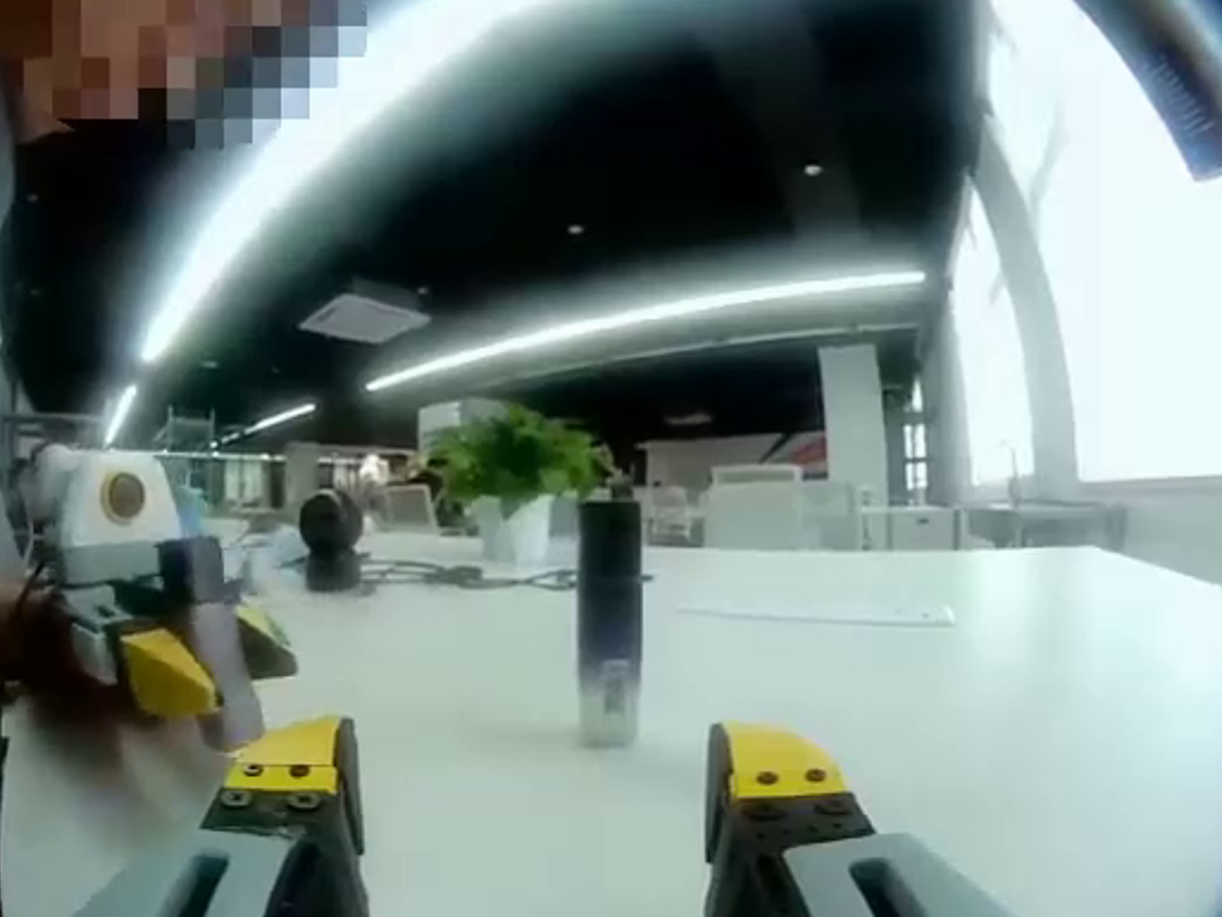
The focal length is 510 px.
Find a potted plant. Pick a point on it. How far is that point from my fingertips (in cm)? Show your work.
Where the fingertips would meet: at (591, 692), depth ≈ 12.8 cm
Potted plant: at (506, 465), depth ≈ 93.5 cm
Ahead = object depth - fingertip depth = 93.5 - 12.8 = 80.7 cm
Right of the fingertips ≈ -9.2 cm
Down from the fingertips ≈ -9.3 cm
Total distance = sqrt(ahead^2 + right^2 + down^2) = sqrt(80.7^2 + (-9.2)^2 + (-9.3)^2) = 81.8 cm
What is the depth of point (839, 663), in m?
0.311
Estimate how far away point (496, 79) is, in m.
1.706
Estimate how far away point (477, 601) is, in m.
0.619
